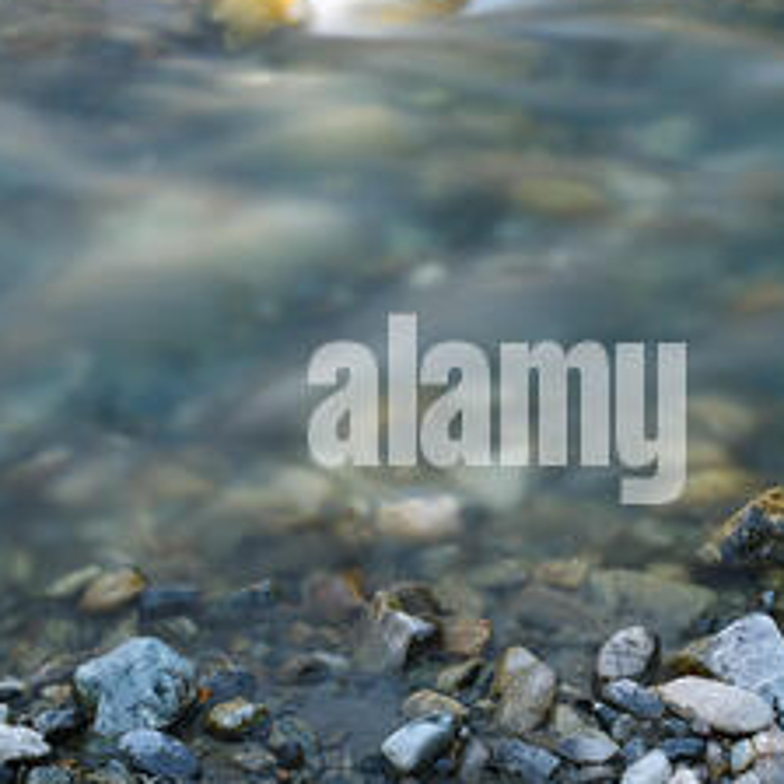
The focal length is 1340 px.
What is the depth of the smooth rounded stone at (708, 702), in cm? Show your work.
Edges: (658, 694), (775, 716)
Real size: about 27.3 cm
Size in pixels = sqrt((775 - 658)^2 + (716 - 694)^2) = 119 px
Depth = focal length * real size / size in pixels = 1340 * 27.3 / 119 = 307.4 cm
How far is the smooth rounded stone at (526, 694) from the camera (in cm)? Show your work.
Edges: (523, 647), (523, 732)
Real size: about 20.2 cm
Size in pixels = 732 - 647 = 85 px
Depth = focal length * real size / size in pixels = 1340 * 20.2 / 85 = 318.4 cm
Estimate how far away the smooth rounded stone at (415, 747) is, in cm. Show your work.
Edges: (388, 765), (454, 715)
Real size: about 18.3 cm
Size in pixels = sqrt((454 - 388)^2 + (765 - 715)^2) = 83 px
Depth = focal length * real size / size in pixels = 1340 * 18.3 / 83 = 295.4 cm
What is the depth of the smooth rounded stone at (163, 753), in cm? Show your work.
Edges: (118, 738), (199, 774)
Real size: about 19.6 cm
Size in pixels = sqrt((199 - 118)^2 + (774 - 738)^2) = 89 px
Depth = focal length * real size / size in pixels = 1340 * 19.6 / 89 = 295.1 cm
